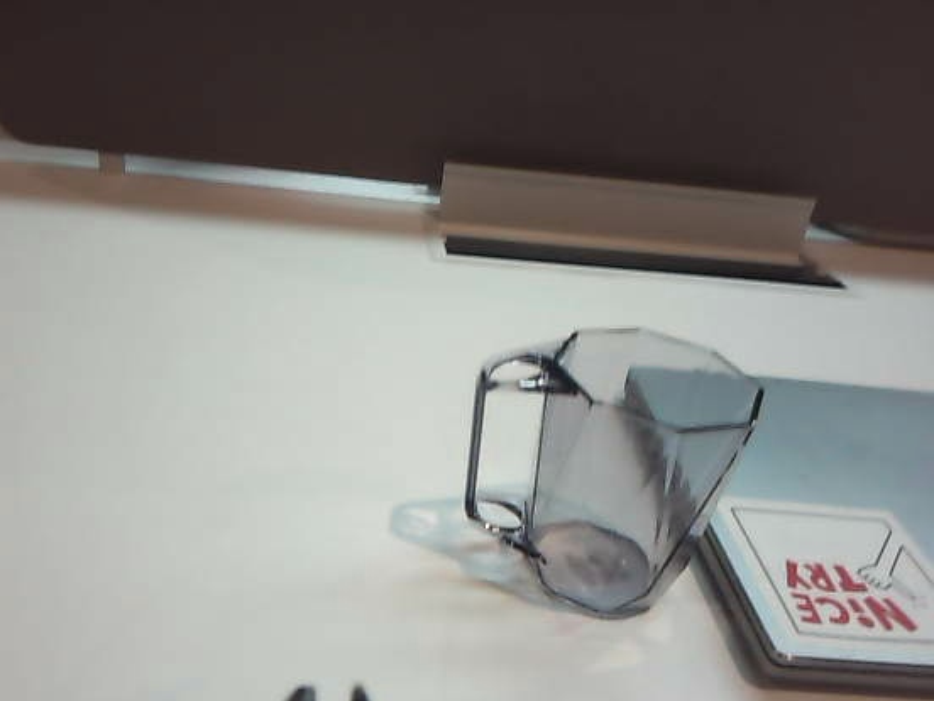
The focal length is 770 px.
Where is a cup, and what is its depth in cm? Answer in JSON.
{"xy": [631, 529], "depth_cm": 29.3}
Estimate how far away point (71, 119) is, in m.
0.707
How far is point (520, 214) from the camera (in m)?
0.729
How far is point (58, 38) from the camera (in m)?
0.666
